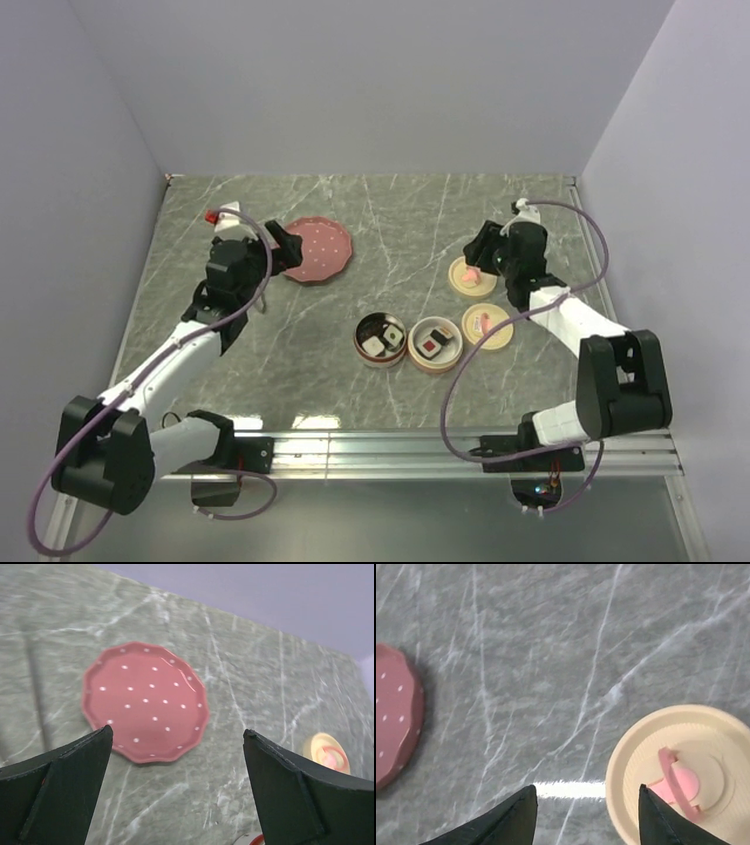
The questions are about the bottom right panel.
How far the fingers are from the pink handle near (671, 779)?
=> 73 millimetres
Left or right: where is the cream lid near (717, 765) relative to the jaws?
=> Right
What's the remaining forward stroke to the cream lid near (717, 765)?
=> 55 millimetres
